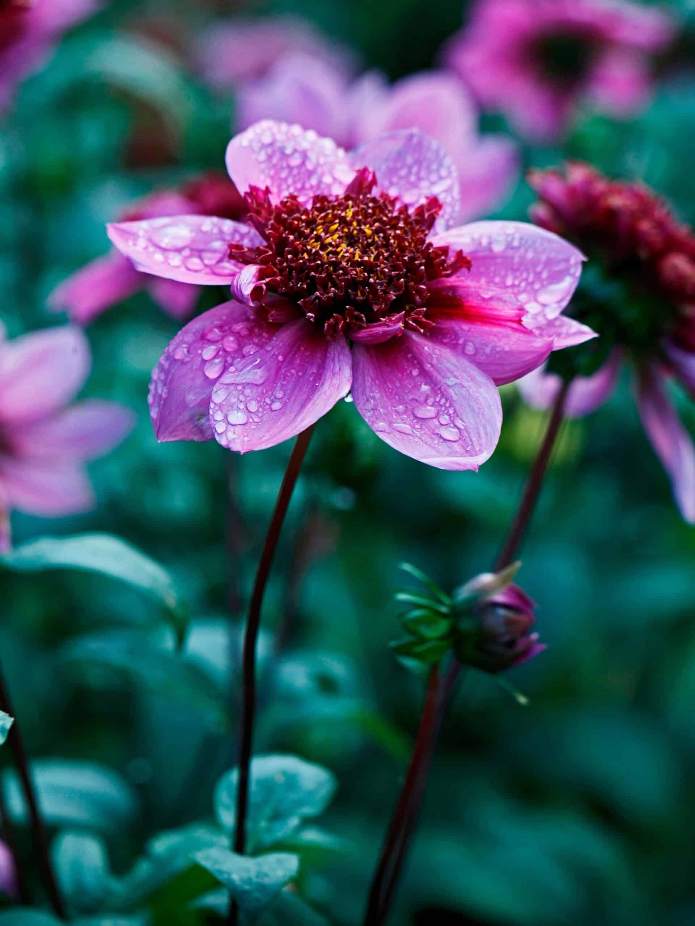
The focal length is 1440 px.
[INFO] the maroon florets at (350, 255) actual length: 0.039 m
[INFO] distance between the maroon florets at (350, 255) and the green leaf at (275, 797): 0.101 m
